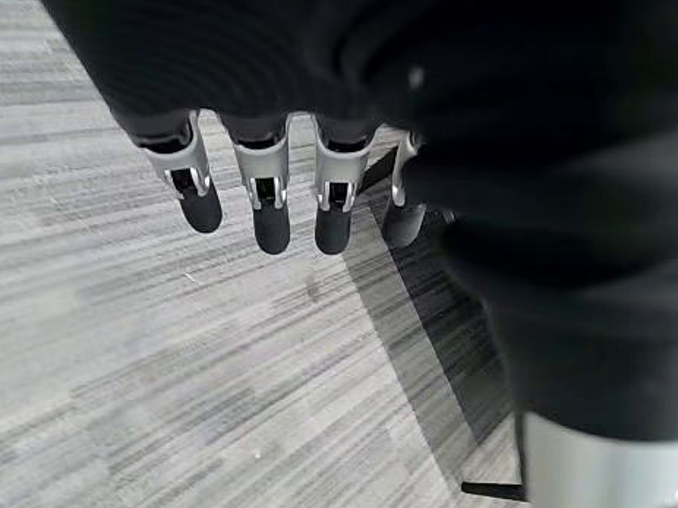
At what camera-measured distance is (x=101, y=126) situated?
25.93 inches

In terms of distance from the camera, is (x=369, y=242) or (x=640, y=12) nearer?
(x=640, y=12)

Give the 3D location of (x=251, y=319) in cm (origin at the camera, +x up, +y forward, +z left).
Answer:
(-10.6, 70.9, 14.0)

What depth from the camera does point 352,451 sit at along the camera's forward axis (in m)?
0.757

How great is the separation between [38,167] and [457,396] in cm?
87.5

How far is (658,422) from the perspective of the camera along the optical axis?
5.1cm

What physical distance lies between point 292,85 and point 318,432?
72.3cm

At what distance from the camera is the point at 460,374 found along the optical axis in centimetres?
101.6

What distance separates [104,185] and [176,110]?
0.618 m

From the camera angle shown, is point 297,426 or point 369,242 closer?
point 297,426

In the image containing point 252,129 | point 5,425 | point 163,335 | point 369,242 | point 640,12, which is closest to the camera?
point 640,12

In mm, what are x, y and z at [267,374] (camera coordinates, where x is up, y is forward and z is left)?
(-192, 697, 114)

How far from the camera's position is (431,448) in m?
0.886

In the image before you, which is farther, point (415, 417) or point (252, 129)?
point (415, 417)

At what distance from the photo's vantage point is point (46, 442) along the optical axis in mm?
482

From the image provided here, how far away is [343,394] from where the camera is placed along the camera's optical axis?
782mm

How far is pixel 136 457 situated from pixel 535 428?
1.967 feet

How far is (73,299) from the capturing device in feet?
1.818

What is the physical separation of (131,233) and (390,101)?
0.643m

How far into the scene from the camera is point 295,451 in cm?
68.4

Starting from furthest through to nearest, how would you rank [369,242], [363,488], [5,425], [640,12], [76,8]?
1. [369,242]
2. [363,488]
3. [5,425]
4. [76,8]
5. [640,12]

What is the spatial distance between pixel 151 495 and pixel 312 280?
0.429 metres

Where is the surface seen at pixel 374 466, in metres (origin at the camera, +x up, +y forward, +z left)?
(-0.381, 0.777, -0.064)
